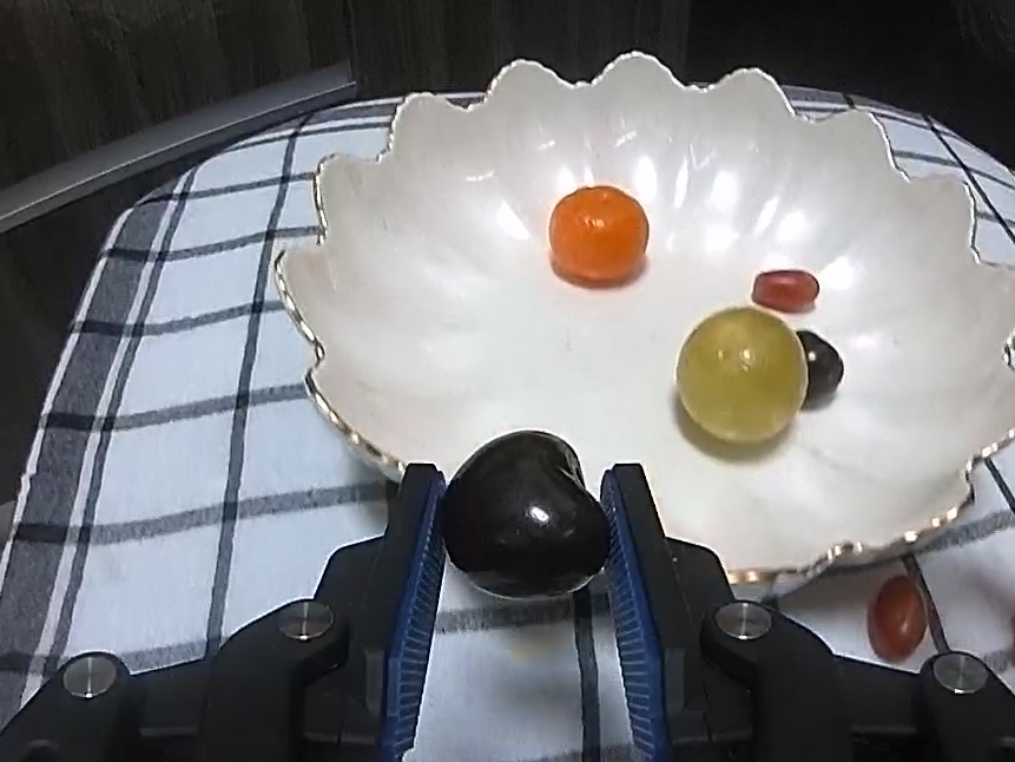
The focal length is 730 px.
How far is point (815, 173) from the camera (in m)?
0.331
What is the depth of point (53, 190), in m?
0.520
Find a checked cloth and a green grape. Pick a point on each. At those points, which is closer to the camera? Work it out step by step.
Checked cloth: pixel (155, 444), depth ≈ 25.7 cm
Green grape: pixel (740, 373), depth ≈ 23.3 cm
Compare the depths: 23.3 < 25.7
Closer to the camera: green grape
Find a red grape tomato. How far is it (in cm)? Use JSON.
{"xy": [785, 290], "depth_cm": 30.3}
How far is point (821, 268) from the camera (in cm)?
32.5
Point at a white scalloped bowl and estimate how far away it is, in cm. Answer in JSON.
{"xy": [414, 326], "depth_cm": 28.8}
